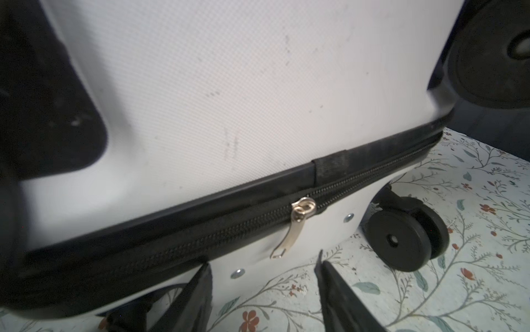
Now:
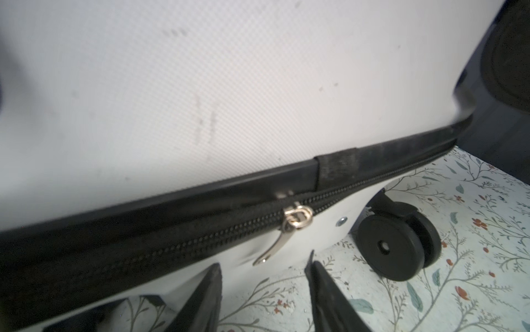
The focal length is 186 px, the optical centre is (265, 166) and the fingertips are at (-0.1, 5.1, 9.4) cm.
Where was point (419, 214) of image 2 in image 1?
[424, 206]
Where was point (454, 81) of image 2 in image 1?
[426, 84]
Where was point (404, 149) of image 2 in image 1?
[388, 147]
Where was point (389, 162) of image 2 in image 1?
[376, 158]
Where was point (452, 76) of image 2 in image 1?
[422, 80]
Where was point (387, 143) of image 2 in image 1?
[372, 143]
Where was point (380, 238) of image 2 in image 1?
[388, 231]
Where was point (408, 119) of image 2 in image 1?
[389, 121]
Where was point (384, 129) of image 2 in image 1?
[369, 132]
